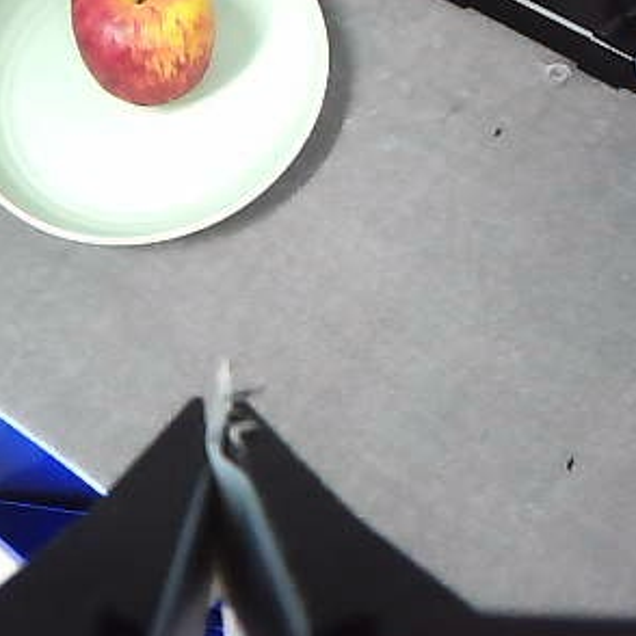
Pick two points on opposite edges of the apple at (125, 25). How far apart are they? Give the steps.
Physical size ≈ 6.9 cm
Endpoints: (72, 25), (213, 25)
Size in pixels = 213 - 72 = 141 px
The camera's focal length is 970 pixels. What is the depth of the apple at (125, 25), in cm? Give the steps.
Depth = focal length · physical size / size in pixels = 970 · 6.9 / 141 = 47.5 cm
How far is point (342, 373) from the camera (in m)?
0.460
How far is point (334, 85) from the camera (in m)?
0.516
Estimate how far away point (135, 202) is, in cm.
50.1
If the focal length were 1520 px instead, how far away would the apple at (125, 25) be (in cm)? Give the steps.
Depth = focal length · physical size / size in pixels = 1520 · 6.9 / 141 = 74.4 cm
